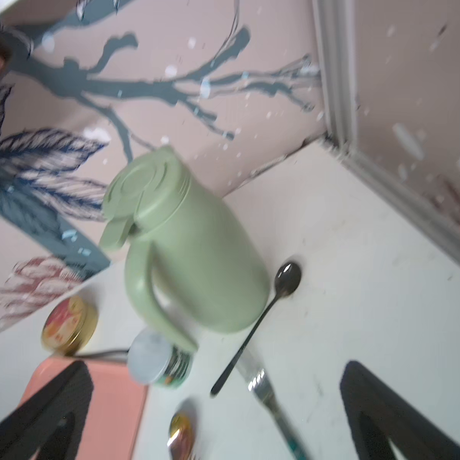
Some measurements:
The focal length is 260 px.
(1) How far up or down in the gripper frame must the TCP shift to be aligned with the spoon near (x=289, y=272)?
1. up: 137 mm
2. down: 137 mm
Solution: 2. down: 137 mm
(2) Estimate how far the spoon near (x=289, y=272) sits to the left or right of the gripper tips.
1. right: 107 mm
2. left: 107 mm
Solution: 1. right: 107 mm
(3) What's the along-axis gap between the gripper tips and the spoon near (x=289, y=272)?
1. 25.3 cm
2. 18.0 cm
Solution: 1. 25.3 cm
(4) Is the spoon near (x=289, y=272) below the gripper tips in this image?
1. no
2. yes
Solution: 1. no
